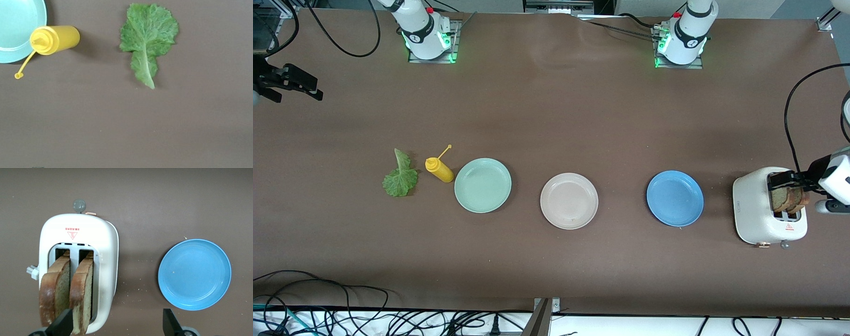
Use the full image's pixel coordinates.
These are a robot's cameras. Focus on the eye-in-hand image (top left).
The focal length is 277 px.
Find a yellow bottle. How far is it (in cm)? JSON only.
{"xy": [56, 38], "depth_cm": 45.0}
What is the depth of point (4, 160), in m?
0.650
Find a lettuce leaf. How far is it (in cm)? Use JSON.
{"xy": [147, 40], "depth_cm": 56.3}
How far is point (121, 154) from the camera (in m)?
0.634
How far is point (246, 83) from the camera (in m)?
0.590
